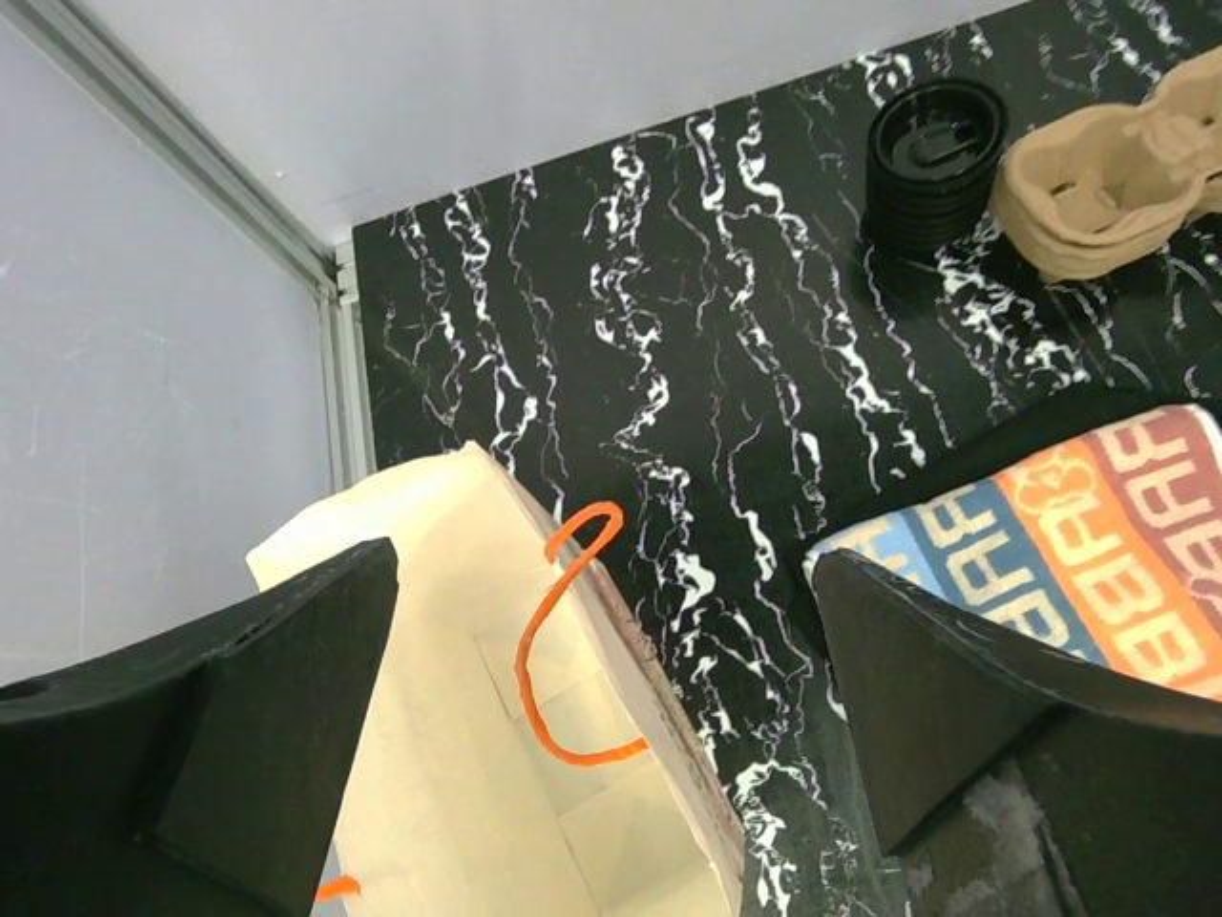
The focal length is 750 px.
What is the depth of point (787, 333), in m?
0.589
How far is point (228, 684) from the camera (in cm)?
8.7
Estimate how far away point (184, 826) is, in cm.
7.8
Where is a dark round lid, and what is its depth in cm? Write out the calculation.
Pixel: (940, 132)
Endpoints: (869, 131), (1005, 131)
Size in pixels = 1005 - 869 = 136 px
Physical size ~ 8.8 cm
Depth = focal length * physical size / size in pixels = 750 * 8.8 / 136 = 48.5 cm
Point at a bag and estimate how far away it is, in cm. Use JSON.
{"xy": [464, 820], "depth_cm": 38.6}
